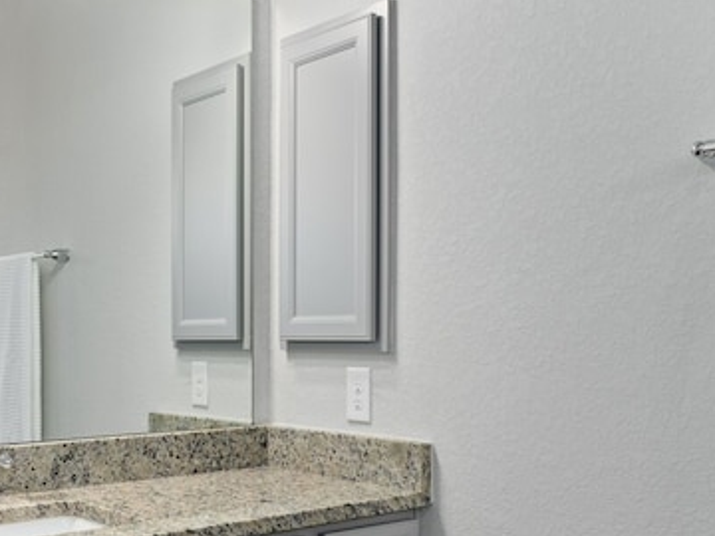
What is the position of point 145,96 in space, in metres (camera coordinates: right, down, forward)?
(-0.48, -0.38, 2.18)

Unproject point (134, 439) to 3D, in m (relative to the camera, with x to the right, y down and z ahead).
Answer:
(-0.50, 0.38, 2.08)

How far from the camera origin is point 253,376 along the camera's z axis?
90.3 inches

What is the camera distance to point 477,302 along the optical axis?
1.88 meters

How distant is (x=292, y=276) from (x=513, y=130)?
659 millimetres

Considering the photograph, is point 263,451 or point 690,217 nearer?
point 690,217

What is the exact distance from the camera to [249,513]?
5.53 feet

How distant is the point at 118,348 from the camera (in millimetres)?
2098

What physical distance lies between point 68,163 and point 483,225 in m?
0.89

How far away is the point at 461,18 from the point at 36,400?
46.0 inches

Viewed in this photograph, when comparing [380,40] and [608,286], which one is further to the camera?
[380,40]

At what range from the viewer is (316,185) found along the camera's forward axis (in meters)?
2.20

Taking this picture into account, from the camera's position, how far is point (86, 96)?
6.86 ft

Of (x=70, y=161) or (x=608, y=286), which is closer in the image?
(x=608, y=286)

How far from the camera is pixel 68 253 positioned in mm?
2048

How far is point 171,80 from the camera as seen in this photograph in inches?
87.7

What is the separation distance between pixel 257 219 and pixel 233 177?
0.38ft

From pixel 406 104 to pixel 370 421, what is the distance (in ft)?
2.25

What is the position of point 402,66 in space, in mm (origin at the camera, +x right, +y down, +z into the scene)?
(94, -425, 2071)

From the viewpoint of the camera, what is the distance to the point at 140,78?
2.17 meters

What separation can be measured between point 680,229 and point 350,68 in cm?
86
